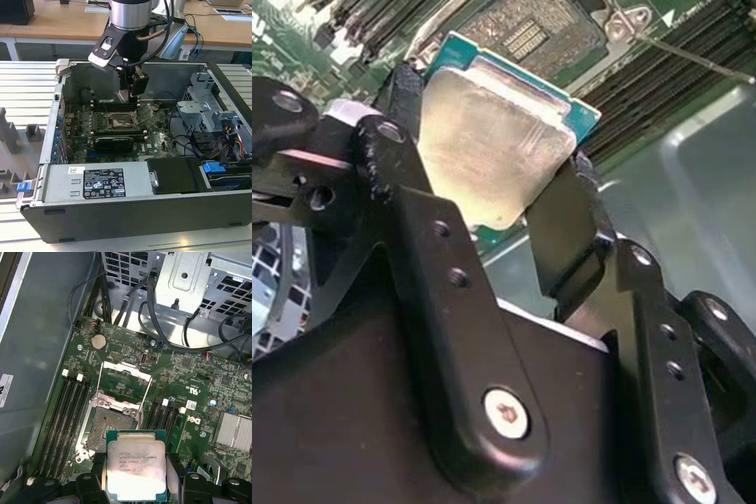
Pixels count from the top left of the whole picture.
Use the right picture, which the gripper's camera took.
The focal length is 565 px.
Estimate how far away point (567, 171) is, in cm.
14.6
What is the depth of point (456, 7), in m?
0.255
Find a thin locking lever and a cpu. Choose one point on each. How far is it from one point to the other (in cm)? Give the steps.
Thin locking lever: pixel (695, 59), depth ≈ 26.8 cm
Cpu: pixel (493, 138), depth ≈ 14.3 cm
Offset across the image ≈ 11.7 cm
Depth offset = 26.8 - 14.3 = 12.5 cm
Straight-line distance = √(offset across the image² + depth offset²) = √(11.7² + 12.5²) = 17.1 cm
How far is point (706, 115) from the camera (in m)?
0.285
